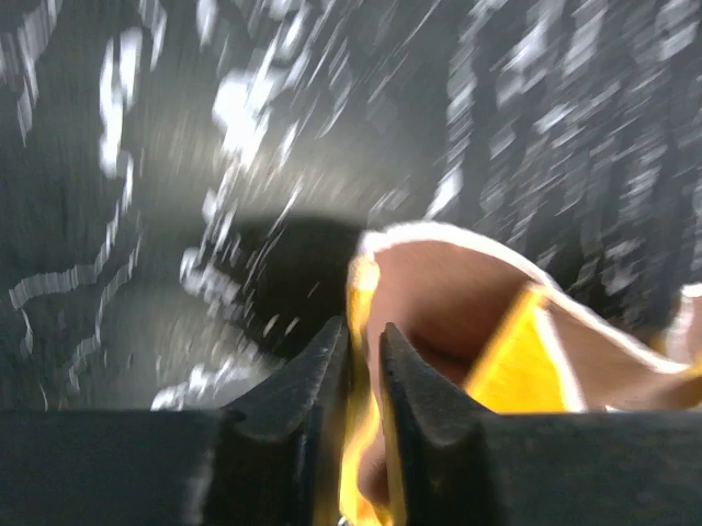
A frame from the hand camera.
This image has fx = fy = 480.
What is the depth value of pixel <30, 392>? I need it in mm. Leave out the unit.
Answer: 210
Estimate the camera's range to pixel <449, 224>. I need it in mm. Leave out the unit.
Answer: 293
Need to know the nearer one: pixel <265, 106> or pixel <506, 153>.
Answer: pixel <265, 106>
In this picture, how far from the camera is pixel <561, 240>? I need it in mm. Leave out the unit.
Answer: 339
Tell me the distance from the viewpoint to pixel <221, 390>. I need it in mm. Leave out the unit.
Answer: 247
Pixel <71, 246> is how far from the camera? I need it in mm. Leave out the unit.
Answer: 208
